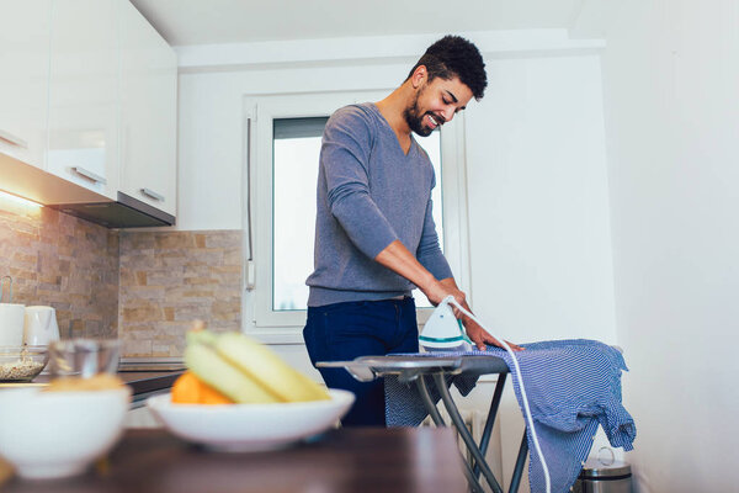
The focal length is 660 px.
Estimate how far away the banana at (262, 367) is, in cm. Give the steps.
Edge pixels: (186, 335), (330, 397)
Actual span: about 12.3 cm
Span in pixels = sqrt((330 - 186)^2 + (397 - 335)^2) = 157 px
Depth = focal length * actual span / span in pixels = 660 * 12.3 / 157 = 51.7 cm
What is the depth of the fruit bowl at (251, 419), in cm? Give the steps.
Edge pixels: (147, 408), (354, 401)
Actual span: about 15.7 cm
Span in pixels = sqrt((354 - 147)^2 + (408 - 401)^2) = 207 px
Depth = focal length * actual span / span in pixels = 660 * 15.7 / 207 = 50.1 cm
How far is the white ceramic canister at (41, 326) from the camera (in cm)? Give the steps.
Edge pixels: (41, 305), (41, 347)
Actual span: about 13.2 cm
Span in pixels = 347 - 305 = 42 px
Depth = focal length * actual span / span in pixels = 660 * 13.2 / 42 = 207.4 cm
